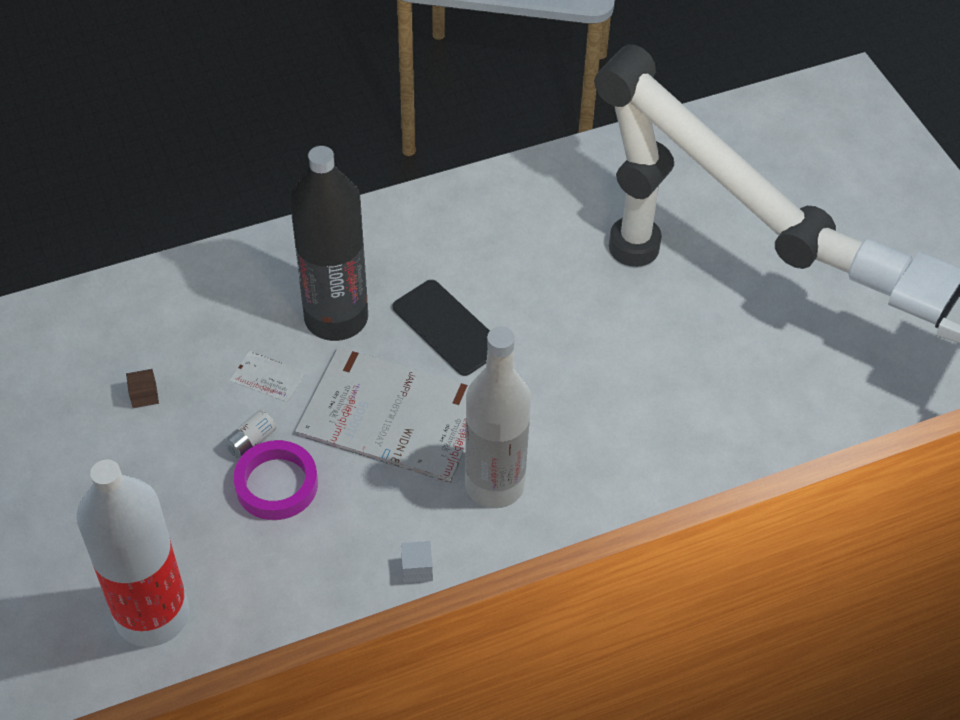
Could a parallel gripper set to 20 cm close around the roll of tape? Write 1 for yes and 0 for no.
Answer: 1
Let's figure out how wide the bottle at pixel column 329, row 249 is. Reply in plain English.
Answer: 9 cm
